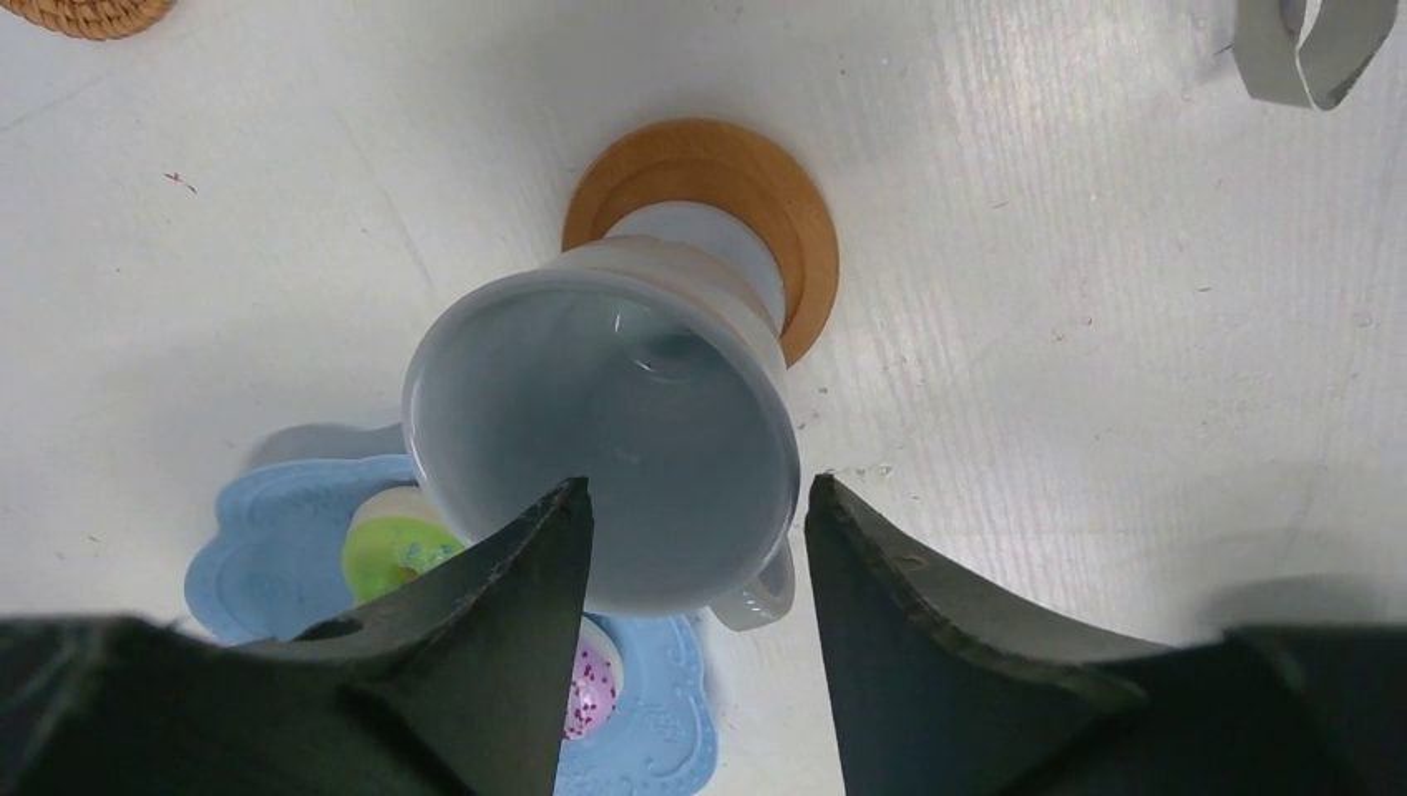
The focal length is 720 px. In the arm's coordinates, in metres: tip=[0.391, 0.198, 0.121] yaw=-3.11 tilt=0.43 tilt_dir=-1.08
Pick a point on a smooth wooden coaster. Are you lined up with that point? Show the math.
Smooth wooden coaster: pixel (701, 161)
Where the gripper would land: (762, 312)
Gap right in the image: about -0.019 m
Gap up in the image: about 0.049 m
Image right, in the arm's axes = (cos(yaw), sin(yaw)) = (cos(-3.11), sin(-3.11)) = (-1.000, -0.032)
Image up, in the arm's axes = (-sin(yaw), cos(yaw)) = (0.032, -1.000)
Move = gap right * image right + gap up * image up = -0.019 * (-1.000, -0.032) + 0.049 * (0.032, -1.000) = (0.021, -0.048) m
Goal = tip + move = (0.391, 0.198) + (0.021, -0.048) = (0.412, 0.150) m
Distance to move = sqrt(0.021^2 + (-0.048)^2) = 0.052 m
Lined up (within 0.02 m)? 0.052 >= 0.02, so no
